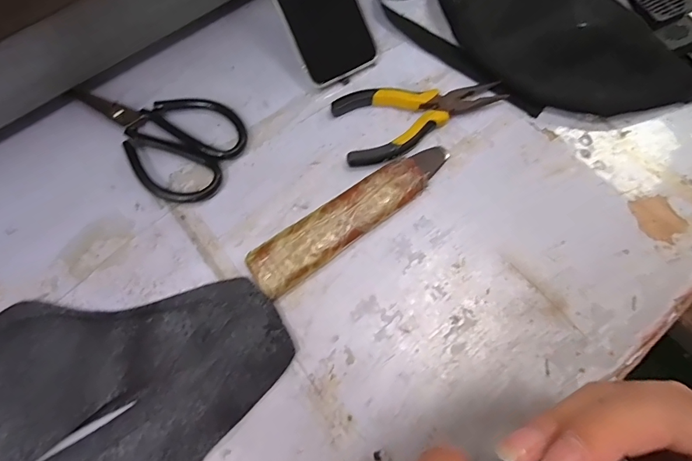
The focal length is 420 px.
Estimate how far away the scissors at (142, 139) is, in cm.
37.1
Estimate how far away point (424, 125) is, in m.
0.37
